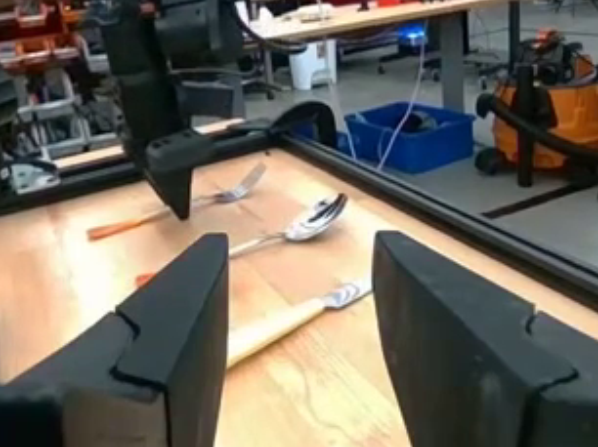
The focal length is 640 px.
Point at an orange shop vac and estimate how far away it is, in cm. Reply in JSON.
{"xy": [554, 98], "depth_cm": 240.1}
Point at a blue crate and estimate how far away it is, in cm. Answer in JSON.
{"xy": [427, 151], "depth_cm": 288.5}
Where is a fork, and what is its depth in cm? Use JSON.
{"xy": [231, 194], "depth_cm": 69.0}
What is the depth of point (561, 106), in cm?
239.4
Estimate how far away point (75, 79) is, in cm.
227.7
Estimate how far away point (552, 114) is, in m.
2.433
